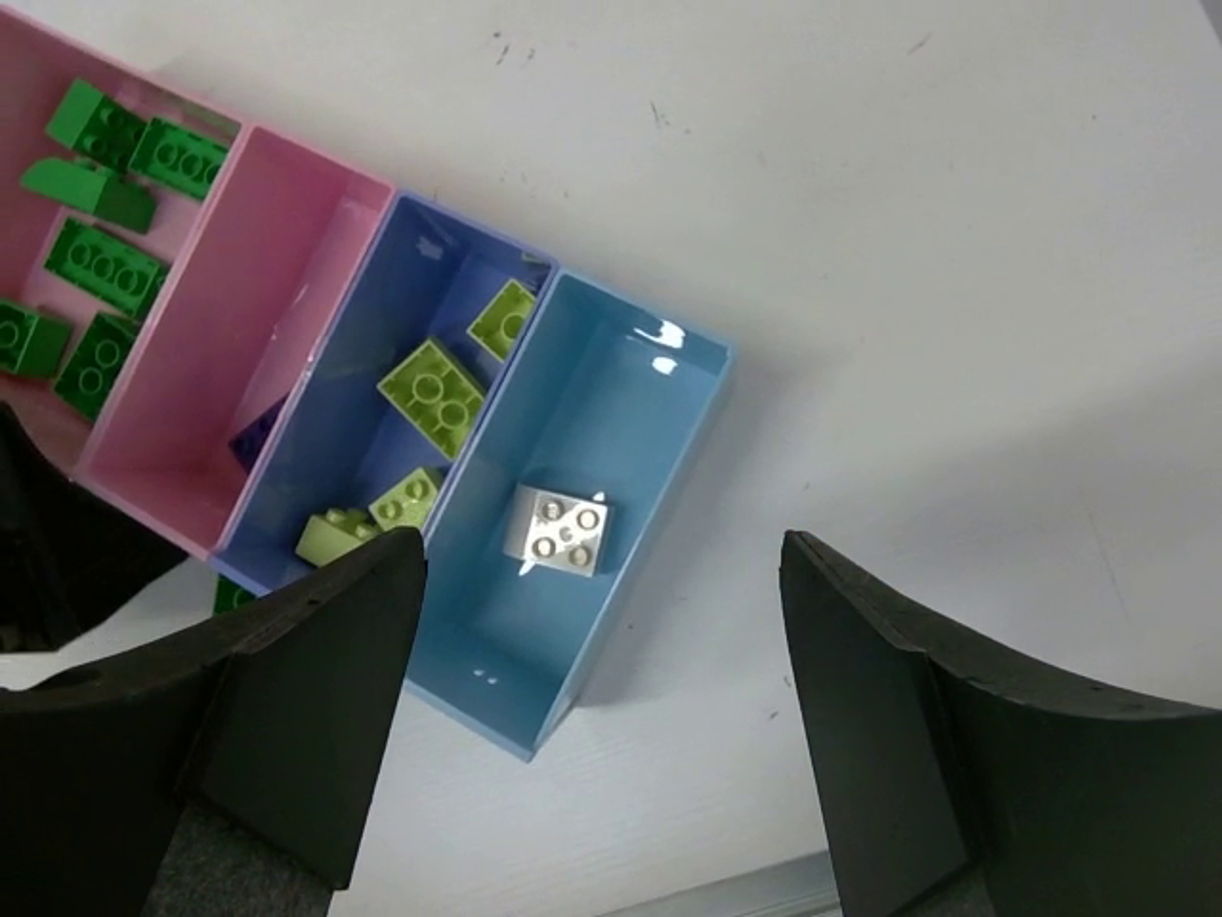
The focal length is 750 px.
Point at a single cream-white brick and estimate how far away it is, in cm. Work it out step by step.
Location: (560, 530)
Edges: (510, 520), (600, 540)
Apparent size = √((600 - 510)² + (540 - 520)²) = 92 px
True size ≈ 4.1 cm
Depth = focal length · true size / apparent size = 750 · 4.1 / 92 = 33.4 cm
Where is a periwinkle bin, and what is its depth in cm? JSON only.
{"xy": [411, 287], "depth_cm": 32.7}
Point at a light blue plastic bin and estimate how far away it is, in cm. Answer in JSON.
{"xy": [631, 421], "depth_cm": 33.9}
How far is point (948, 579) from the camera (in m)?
0.318
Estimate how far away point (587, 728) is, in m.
0.337
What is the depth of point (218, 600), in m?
0.347
